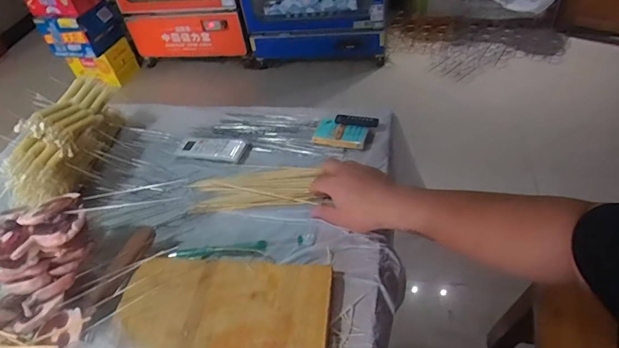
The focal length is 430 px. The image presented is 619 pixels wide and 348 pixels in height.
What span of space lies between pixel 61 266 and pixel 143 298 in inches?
4.66

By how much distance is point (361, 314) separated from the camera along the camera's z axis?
532mm

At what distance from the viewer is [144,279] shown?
1.893ft

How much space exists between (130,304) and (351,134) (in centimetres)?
43.6

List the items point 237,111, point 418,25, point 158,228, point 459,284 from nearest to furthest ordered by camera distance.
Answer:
point 158,228 < point 237,111 < point 459,284 < point 418,25

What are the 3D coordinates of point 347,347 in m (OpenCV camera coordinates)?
(0.045, 0.206, 0.505)

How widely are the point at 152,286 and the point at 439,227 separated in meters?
0.385

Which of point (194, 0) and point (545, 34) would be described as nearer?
point (545, 34)

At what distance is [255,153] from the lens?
0.769 metres

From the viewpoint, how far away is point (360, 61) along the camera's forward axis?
86.89 inches

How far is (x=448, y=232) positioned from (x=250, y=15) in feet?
6.651

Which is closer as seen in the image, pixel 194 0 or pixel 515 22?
pixel 515 22

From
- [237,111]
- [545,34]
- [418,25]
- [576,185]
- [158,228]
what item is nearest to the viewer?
[158,228]

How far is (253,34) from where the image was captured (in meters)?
2.317

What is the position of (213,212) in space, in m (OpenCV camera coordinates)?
(-0.155, 0.061, 0.683)

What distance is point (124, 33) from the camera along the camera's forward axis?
8.346 ft

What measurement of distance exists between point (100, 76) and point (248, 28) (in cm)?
99.3

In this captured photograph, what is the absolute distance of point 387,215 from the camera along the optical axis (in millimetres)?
542

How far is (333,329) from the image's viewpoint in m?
0.523

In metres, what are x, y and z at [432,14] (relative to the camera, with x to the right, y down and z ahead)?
(0.633, -0.822, 2.187)

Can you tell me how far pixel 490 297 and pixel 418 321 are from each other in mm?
235

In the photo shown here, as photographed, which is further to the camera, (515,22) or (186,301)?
(515,22)

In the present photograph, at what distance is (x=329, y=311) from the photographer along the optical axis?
1.709ft
